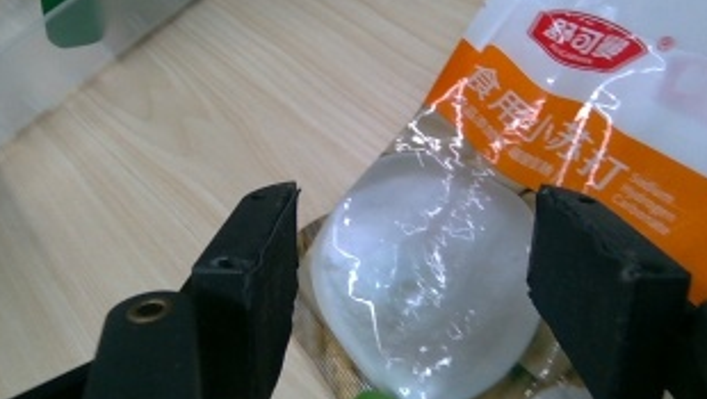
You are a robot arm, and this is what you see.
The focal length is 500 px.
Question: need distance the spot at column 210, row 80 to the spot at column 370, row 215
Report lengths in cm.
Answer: approx. 15.9 centimetres

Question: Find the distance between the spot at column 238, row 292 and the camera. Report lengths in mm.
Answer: approx. 69 millimetres

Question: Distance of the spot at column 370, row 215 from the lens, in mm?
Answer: approx. 179 millimetres

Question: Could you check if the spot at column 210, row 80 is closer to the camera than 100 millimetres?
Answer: no

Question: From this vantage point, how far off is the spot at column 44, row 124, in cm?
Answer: approx. 30.3 centimetres

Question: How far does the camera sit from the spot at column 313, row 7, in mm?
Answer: approx. 295 millimetres

